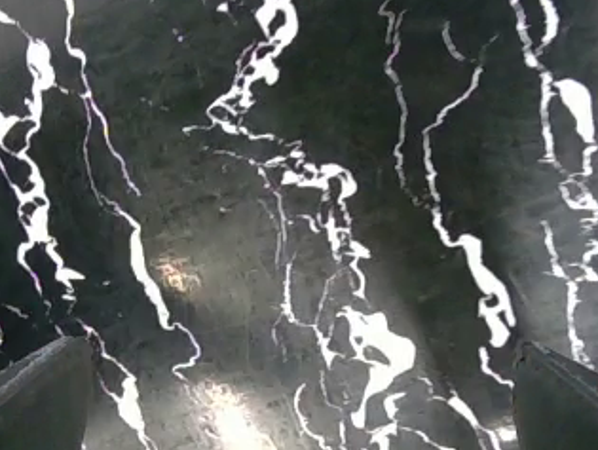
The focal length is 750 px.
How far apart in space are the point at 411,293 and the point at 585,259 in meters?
0.074

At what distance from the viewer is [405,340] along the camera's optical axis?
329 mm

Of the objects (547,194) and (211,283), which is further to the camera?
(211,283)

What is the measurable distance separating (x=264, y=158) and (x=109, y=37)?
3.28 inches

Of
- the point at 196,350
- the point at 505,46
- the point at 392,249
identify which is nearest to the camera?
the point at 505,46

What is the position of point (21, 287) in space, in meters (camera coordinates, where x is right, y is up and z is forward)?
(-0.131, -0.030, 0.351)

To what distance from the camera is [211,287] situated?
33.7 cm

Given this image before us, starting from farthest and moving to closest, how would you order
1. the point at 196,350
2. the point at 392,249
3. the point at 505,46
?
1. the point at 196,350
2. the point at 392,249
3. the point at 505,46

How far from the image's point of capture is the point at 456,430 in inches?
13.16

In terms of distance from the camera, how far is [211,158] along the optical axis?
32.4 cm

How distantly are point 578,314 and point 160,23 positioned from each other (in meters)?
0.215

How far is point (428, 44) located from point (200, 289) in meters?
0.145

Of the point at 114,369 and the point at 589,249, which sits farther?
the point at 114,369

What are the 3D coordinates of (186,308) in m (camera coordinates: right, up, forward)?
(-0.051, -0.039, 0.341)

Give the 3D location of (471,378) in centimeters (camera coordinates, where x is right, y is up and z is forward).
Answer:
(7.7, -6.9, 32.8)

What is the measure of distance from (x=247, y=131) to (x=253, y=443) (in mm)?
147

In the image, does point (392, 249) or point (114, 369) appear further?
point (114, 369)

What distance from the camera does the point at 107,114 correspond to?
326mm

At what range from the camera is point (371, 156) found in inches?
12.33

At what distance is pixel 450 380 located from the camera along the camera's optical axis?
12.97 inches

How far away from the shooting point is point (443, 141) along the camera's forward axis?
1.009 ft

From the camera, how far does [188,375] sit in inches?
13.70

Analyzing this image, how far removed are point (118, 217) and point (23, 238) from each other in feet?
0.159
